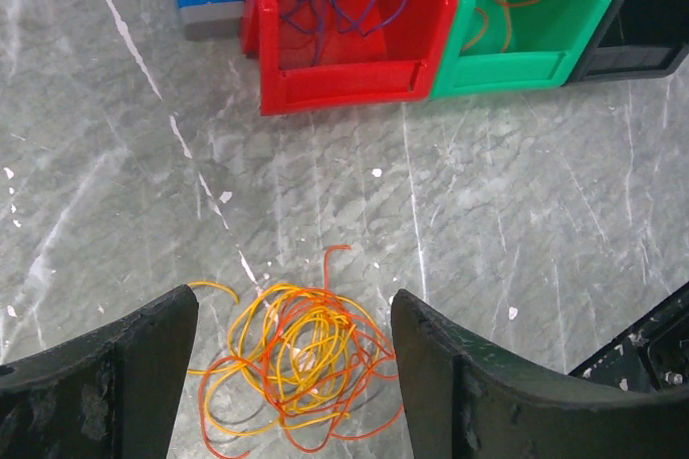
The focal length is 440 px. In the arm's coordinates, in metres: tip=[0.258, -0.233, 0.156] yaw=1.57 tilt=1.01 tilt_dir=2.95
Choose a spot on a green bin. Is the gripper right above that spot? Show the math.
Green bin: at (554, 24)
Spot straight below the gripper: (239, 288)
Error right in the picture ≈ 0.222 m
Error up in the picture ≈ 0.197 m
Picture right, in the arm's axes = (cos(yaw), sin(yaw)) = (cos(1.57), sin(1.57)) = (0.001, 1.000)
Picture up, in the arm's axes = (-sin(yaw), cos(yaw)) = (-1.000, 0.001)
Move = error right * picture right + error up * picture up = 0.222 * (0.001, 1.000) + 0.197 * (-1.000, 0.001) = (-0.197, 0.222) m
Goal = tip + move = (0.258, -0.233) + (-0.197, 0.222) = (0.061, -0.011) m
Length of the move = sqrt((-0.197)^2 + 0.222^2) = 0.297 m
Lined up (within 0.02 m)? 0.297 >= 0.02, so no
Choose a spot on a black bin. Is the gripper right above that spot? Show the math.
Black bin: at (650, 30)
Spot straight below the gripper: (239, 288)
Error right in the picture ≈ 0.333 m
Error up in the picture ≈ 0.218 m
Picture right, in the arm's axes = (cos(yaw), sin(yaw)) = (cos(1.57), sin(1.57)) = (0.001, 1.000)
Picture up, in the arm's axes = (-sin(yaw), cos(yaw)) = (-1.000, 0.001)
Move = error right * picture right + error up * picture up = 0.333 * (0.001, 1.000) + 0.218 * (-1.000, 0.001) = (-0.218, 0.333) m
Goal = tip + move = (0.258, -0.233) + (-0.218, 0.333) = (0.040, 0.100) m
Length of the move = sqrt((-0.218)^2 + 0.333^2) = 0.398 m
Lined up (within 0.02 m)? 0.398 >= 0.02, so no
